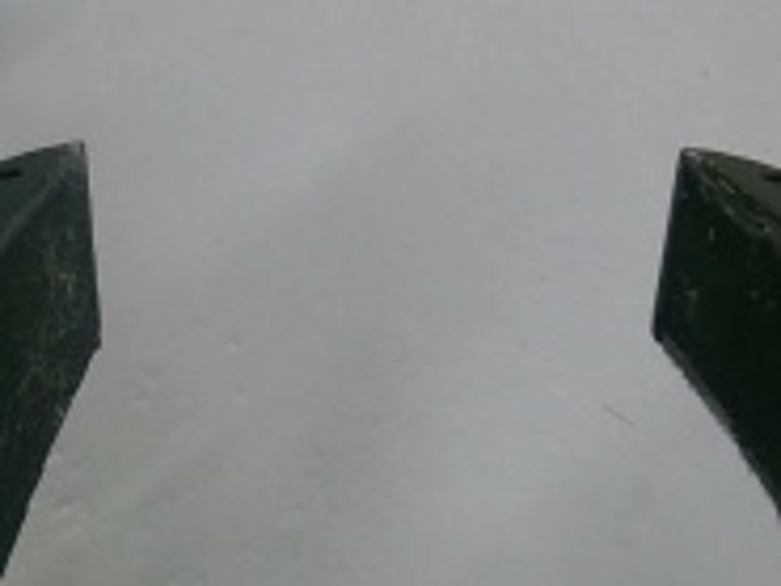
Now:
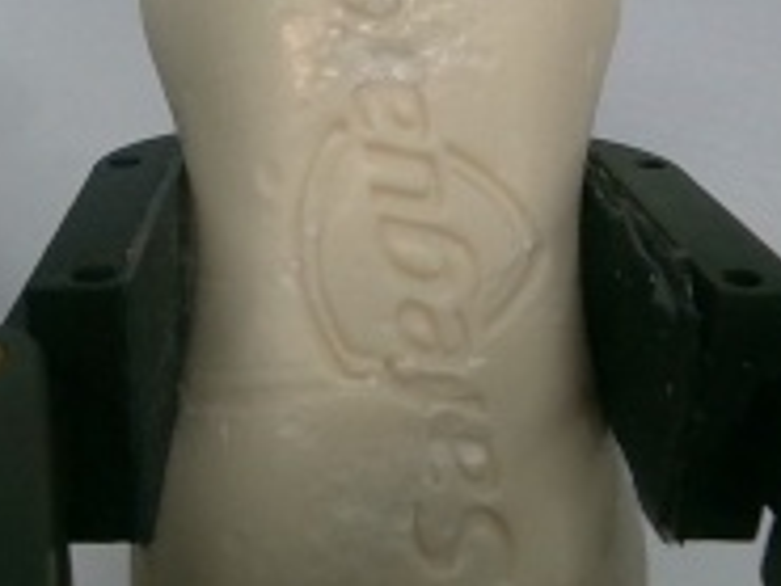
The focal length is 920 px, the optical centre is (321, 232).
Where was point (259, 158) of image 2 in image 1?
moved
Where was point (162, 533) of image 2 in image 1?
on the gripper
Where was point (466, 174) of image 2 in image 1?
moved
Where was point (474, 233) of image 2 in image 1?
moved
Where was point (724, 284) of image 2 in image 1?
on the gripper
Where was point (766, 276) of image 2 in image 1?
on the gripper
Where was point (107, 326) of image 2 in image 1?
on the gripper
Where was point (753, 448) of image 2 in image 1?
on the gripper
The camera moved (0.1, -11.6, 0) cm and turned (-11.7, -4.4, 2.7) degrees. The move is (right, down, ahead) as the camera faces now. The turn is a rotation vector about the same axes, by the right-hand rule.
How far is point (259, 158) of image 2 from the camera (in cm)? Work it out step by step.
Match in image 1: it moved, so can't triangulate
Depth by eye ≈ 8.1 cm
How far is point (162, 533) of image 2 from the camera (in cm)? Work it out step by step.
Match in image 1: it moves with the camera, so can't triangulate
Depth by eye ≈ 8.1 cm
